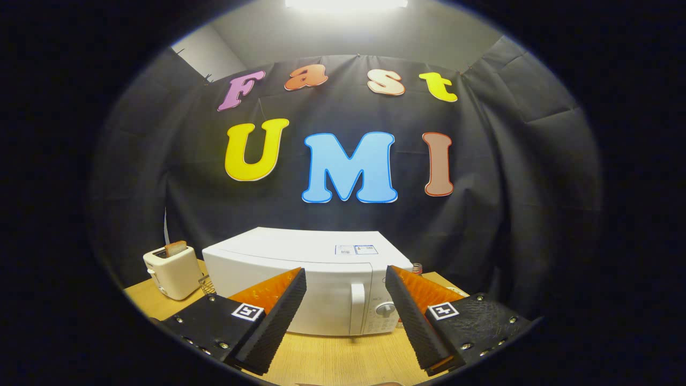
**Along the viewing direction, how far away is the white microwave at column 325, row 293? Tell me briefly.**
Roughly 24.3 cm from the viewpoint.

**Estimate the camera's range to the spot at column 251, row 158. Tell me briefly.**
Roughly 62.5 cm from the viewpoint.

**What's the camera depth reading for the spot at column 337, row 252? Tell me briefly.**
Estimated at 33.7 cm.

